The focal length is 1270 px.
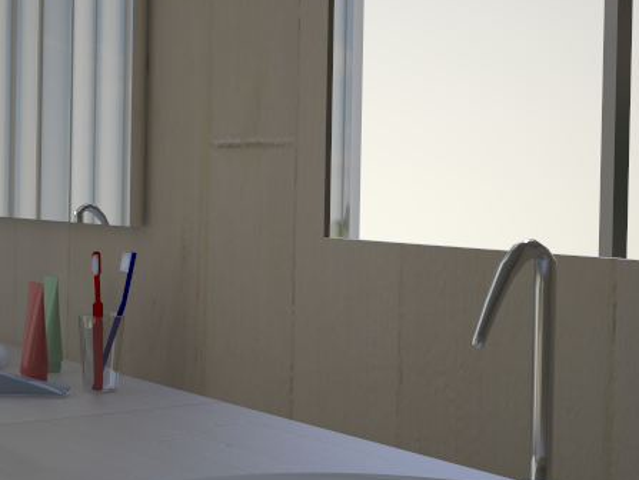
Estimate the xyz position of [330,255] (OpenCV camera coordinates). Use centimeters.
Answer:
(1, 2, 137)

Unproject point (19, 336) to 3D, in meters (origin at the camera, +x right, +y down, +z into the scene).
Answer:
(-0.47, 0.15, 1.99)

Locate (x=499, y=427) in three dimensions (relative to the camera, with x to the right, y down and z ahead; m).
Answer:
(0.17, 0.17, 1.17)

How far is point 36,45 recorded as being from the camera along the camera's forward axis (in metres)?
1.88

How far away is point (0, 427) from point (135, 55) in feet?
1.81

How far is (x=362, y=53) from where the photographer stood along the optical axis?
1.33 meters

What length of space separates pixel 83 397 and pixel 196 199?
0.28 meters

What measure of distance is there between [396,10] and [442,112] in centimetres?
13

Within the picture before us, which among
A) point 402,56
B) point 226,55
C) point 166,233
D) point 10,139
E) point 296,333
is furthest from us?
point 10,139

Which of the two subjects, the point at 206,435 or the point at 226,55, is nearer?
the point at 206,435

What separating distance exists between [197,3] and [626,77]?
0.67 meters

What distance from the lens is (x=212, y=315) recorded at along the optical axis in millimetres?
1551

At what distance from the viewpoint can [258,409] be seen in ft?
4.84

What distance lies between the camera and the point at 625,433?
106 cm

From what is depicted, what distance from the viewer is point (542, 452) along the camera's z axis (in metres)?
0.93

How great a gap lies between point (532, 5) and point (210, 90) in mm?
522

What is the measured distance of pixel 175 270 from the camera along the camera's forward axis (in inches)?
63.7

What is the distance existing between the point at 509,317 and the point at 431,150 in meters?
0.19

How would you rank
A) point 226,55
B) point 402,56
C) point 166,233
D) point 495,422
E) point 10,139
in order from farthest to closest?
point 10,139 > point 166,233 > point 226,55 > point 402,56 > point 495,422

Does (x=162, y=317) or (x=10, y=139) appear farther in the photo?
(x=10, y=139)

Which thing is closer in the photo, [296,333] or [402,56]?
[402,56]

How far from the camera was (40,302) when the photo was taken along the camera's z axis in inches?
63.2

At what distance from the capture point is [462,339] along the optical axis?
1.21m
